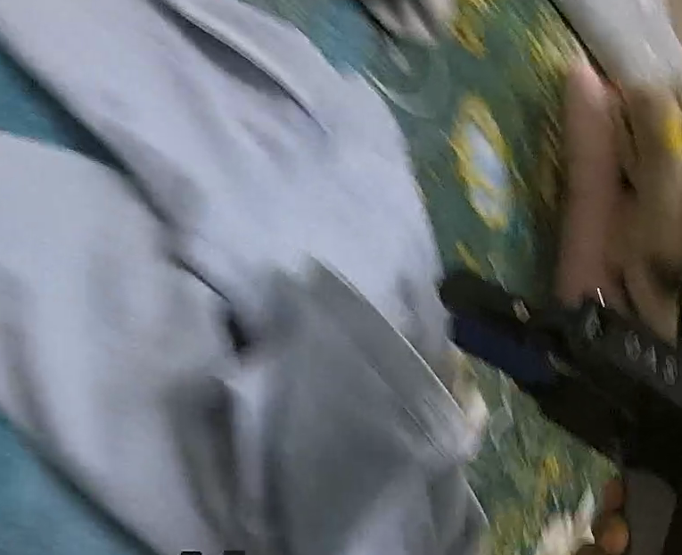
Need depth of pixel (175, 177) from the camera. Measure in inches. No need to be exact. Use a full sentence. Seen from the camera, pixel (175, 177) lies at a depth of 9 in.
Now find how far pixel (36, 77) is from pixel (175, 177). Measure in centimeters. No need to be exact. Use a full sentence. Pixel (36, 77) lies at a distance from pixel (175, 177) of about 7 cm.
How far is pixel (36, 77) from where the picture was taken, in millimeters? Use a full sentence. Pixel (36, 77) appears at a camera distance of 186 mm.
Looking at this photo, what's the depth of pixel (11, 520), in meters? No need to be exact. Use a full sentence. From the lens, pixel (11, 520) is about 0.17 m away.
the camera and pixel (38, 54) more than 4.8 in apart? yes
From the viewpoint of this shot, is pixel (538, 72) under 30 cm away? no
